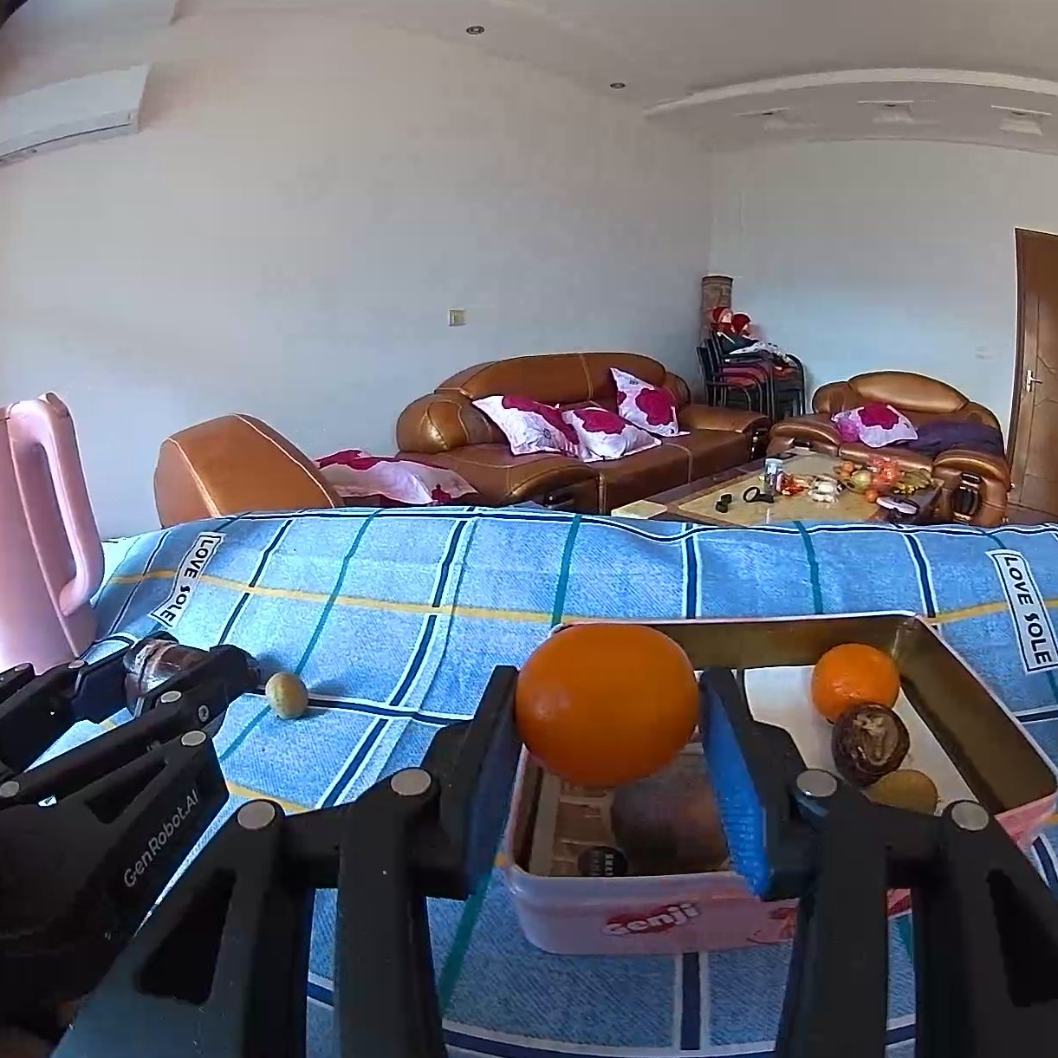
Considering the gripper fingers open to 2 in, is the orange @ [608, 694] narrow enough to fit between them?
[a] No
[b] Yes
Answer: b
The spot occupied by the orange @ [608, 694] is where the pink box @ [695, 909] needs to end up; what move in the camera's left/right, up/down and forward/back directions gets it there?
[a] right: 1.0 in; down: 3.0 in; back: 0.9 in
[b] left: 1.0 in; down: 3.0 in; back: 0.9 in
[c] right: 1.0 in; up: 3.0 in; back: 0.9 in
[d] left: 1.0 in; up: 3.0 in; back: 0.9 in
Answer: d
